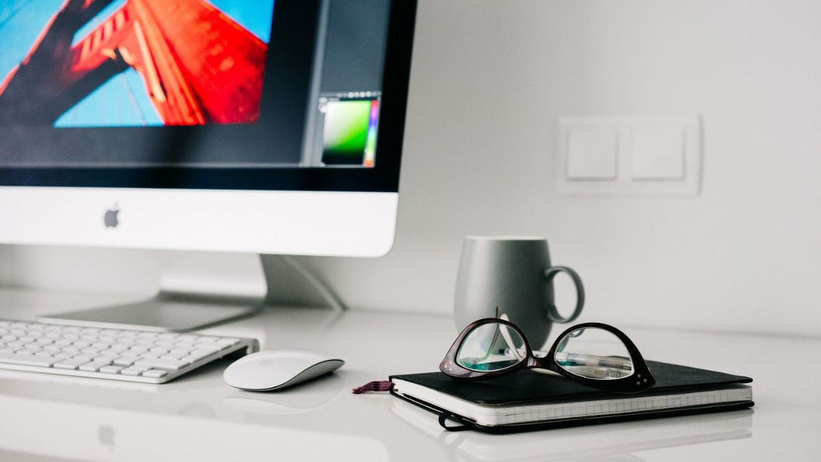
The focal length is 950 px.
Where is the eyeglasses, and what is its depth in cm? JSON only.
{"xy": [564, 356], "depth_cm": 62.7}
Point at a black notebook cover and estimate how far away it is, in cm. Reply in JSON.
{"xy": [570, 391], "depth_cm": 60.2}
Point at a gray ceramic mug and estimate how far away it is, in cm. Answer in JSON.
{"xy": [512, 283], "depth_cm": 81.3}
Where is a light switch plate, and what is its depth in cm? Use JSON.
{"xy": [633, 155], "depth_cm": 100.3}
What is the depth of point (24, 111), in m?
1.005
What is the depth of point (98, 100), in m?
0.975
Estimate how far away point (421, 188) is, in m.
1.093
